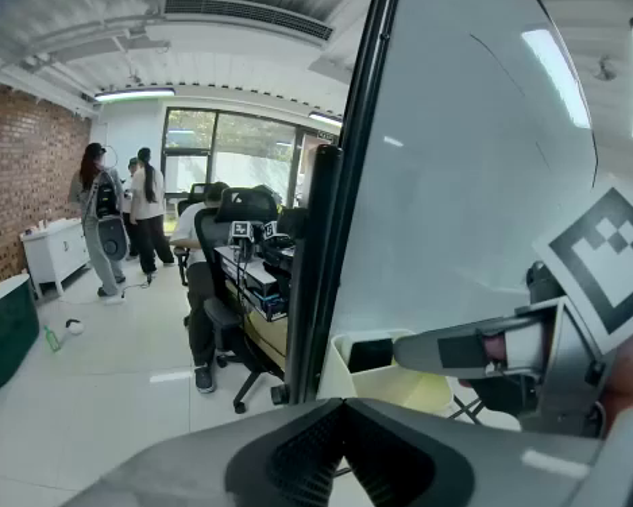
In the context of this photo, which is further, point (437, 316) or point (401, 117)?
point (437, 316)

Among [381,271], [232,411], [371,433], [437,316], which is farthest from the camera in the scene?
[232,411]

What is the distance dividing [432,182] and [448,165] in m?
0.03

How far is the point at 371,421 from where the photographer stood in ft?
0.21

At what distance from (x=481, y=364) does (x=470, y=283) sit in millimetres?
231

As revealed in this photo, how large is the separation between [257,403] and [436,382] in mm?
1217

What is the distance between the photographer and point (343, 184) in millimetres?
152

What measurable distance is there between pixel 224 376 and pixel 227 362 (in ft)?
0.40

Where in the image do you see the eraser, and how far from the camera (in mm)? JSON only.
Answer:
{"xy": [369, 355], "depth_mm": 203}

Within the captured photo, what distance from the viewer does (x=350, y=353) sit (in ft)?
0.64

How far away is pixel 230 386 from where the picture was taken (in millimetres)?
1093

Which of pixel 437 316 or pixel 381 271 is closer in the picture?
pixel 381 271

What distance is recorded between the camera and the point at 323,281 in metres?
0.17

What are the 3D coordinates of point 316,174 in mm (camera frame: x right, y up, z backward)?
(0, 55, -140)

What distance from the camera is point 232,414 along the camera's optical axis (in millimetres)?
915

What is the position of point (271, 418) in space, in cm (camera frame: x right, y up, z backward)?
(-2.0, -6.6, -6.5)

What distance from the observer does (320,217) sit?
149 millimetres

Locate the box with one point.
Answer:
[363,383]

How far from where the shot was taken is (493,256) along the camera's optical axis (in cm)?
26.4
